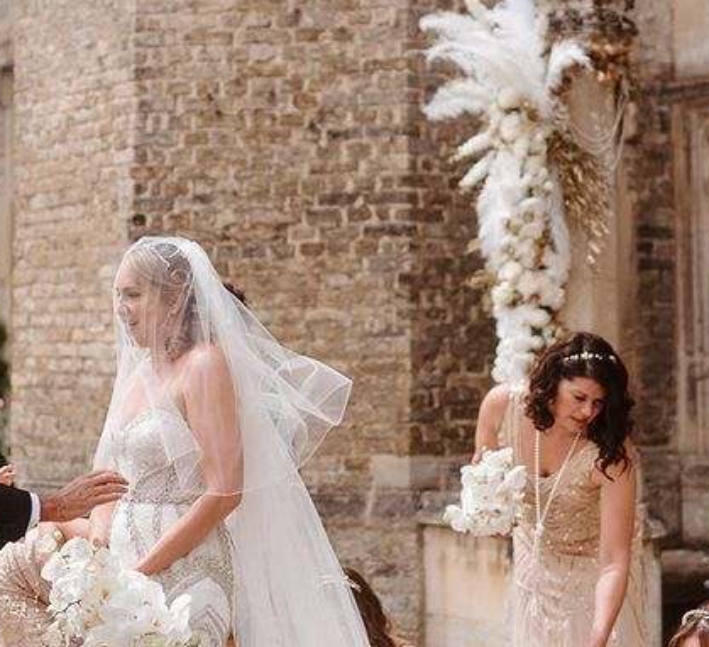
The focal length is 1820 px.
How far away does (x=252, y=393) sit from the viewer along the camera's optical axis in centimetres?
518

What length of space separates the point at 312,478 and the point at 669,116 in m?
3.38

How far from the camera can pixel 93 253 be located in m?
11.7

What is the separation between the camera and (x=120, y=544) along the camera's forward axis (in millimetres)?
5089

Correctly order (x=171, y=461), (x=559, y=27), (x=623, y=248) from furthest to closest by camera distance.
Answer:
(x=623, y=248) → (x=559, y=27) → (x=171, y=461)

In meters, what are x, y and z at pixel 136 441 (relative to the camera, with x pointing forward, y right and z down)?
(5.02, -0.60, 0.32)

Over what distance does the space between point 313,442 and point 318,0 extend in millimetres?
6120

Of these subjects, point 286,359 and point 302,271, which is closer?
point 286,359

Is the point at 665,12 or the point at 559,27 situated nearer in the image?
the point at 559,27

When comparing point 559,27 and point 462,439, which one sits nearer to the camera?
point 559,27

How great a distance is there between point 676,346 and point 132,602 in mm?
7887

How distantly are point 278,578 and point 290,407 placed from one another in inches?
19.3

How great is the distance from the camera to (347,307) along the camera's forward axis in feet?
36.4

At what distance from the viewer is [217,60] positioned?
36.9 feet

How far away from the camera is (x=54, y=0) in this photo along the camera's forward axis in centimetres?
1207

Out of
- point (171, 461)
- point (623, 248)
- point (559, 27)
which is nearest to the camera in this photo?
point (171, 461)

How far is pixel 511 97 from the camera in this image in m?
8.92

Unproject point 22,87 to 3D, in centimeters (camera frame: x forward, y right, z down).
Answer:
(1245, -228, -163)

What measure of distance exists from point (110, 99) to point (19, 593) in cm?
586

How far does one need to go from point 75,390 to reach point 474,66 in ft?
13.2

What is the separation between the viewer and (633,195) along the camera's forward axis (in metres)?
11.5

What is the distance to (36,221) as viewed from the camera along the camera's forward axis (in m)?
12.3

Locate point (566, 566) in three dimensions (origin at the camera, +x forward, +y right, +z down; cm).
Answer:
(629, 72, 83)
